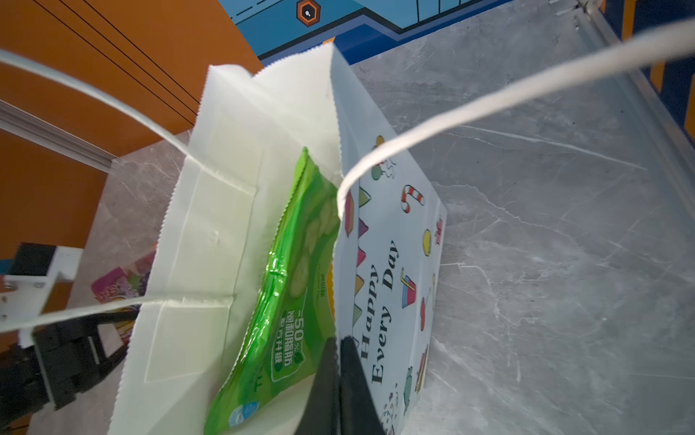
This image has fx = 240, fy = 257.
<question>What's the front-to-back distance from the spot at column 584, row 301 to the spot at column 143, row 68, relative to the camera?
Options: 0.407 metres | 0.671 metres | 1.106 metres | 0.247 metres</question>
<answer>0.247 metres</answer>
<question>So is the spot at column 358, row 253 further from the camera than 0.29 metres, would you say?
Options: No | Yes</question>
<answer>No</answer>
<question>I'm trying to figure out if the spot at column 472, row 302 or the spot at column 325, row 364 is closer to the camera. Which?
Options: the spot at column 472, row 302 | the spot at column 325, row 364</question>
<answer>the spot at column 325, row 364</answer>
<question>Check whether the spot at column 339, row 389 lies at a greater depth than the spot at column 615, row 325.
Options: Yes | No</question>
<answer>No</answer>
<question>how far is the spot at column 472, row 302 from the spot at column 584, row 301 in real life
Options: 0.111 metres | 0.011 metres | 0.023 metres | 0.051 metres</question>
<answer>0.111 metres</answer>
<question>What distance separates the spot at column 358, row 253 from the spot at column 615, row 325?
Options: 0.533 metres | 0.323 metres</question>
<answer>0.323 metres</answer>
